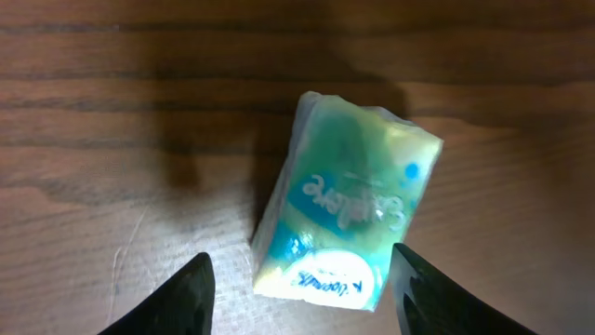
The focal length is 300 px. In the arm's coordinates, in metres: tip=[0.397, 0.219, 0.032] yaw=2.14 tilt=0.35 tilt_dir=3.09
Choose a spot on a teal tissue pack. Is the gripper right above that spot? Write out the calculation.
Teal tissue pack: at (351, 181)
Spot straight below the gripper: (289, 264)
Gap right in the image ~ 0.022 m
Gap up in the image ~ 0.029 m
Image right, in the arm's axes = (cos(yaw), sin(yaw)) = (cos(2.14), sin(2.14)) = (-0.539, 0.842)
Image up, in the arm's axes = (-sin(yaw), cos(yaw)) = (-0.842, -0.539)
Move = gap right * image right + gap up * image up = 0.022 * (-0.539, 0.842) + 0.029 * (-0.842, -0.539) = (-0.036, 0.003) m
New position = tip + move = (0.397, 0.219) + (-0.036, 0.003) = (0.361, 0.222) m
Distance to move = sqrt((-0.036)**2 + 0.003**2) = 0.036 m
Lined up (within 0.02 m)? 0.036 >= 0.02, so no
